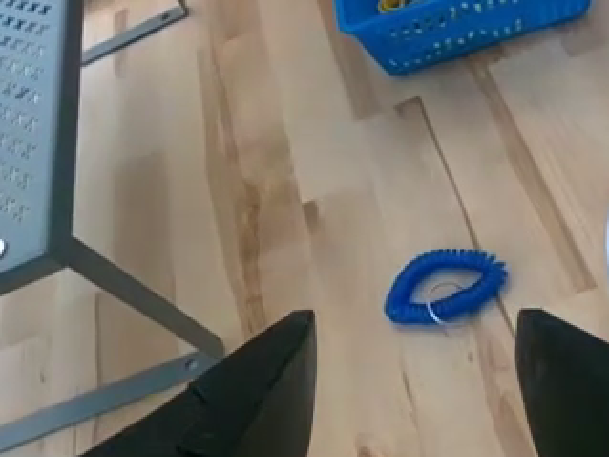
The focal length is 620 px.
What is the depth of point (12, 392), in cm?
37.0
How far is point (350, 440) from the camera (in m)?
0.289
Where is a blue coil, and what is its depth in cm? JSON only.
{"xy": [407, 312], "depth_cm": 30.3}
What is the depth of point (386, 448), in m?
0.282
